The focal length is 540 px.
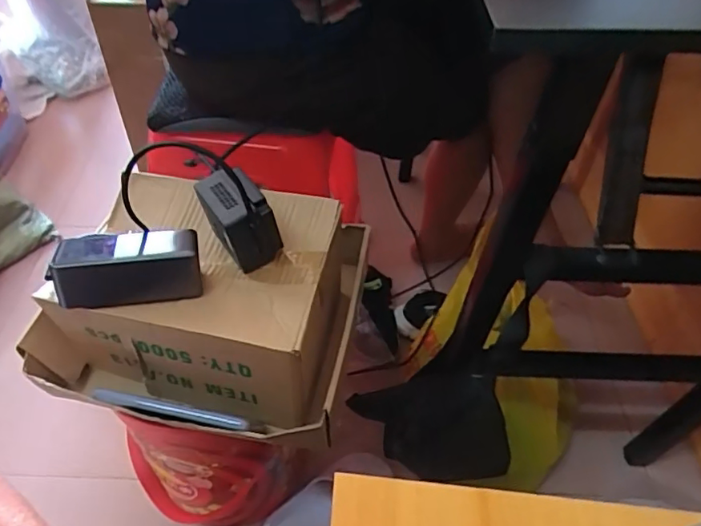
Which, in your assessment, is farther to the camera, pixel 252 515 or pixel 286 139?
pixel 252 515

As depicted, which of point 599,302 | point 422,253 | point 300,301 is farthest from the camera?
point 422,253

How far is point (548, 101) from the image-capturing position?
0.41 meters

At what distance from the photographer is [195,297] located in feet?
1.62

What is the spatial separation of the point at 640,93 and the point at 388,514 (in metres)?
0.39

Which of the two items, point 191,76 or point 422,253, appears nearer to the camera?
point 191,76

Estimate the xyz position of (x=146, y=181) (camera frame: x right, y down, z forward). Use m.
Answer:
(-0.231, -0.092, 0.592)

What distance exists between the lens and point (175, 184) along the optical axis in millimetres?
591

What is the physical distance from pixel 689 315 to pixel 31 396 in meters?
1.22

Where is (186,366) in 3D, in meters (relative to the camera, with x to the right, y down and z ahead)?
(-0.160, 0.101, 0.513)

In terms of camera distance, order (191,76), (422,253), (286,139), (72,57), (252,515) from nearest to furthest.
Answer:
1. (191,76)
2. (286,139)
3. (252,515)
4. (422,253)
5. (72,57)

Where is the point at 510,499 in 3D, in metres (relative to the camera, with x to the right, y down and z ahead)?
(0.110, 0.164, 0.383)

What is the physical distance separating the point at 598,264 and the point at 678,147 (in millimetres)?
755

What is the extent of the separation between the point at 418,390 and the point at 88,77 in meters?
1.24

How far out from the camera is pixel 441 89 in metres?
0.76

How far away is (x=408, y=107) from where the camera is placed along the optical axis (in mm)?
765

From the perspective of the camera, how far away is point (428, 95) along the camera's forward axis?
75.8 centimetres

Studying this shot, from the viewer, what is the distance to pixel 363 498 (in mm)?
370

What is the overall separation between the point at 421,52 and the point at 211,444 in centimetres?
54.4

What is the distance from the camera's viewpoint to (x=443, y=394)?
0.69 metres

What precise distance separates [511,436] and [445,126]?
475mm

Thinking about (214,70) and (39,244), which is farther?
(39,244)

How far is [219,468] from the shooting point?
65.1cm
